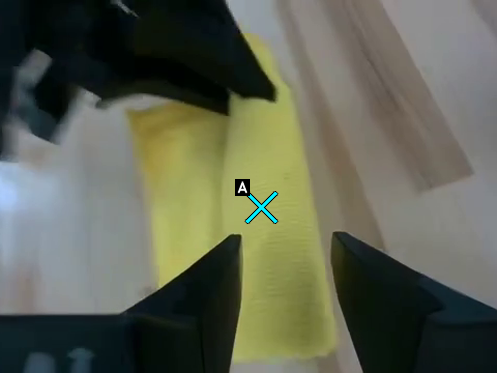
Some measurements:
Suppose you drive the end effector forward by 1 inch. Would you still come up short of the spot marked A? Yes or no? yes
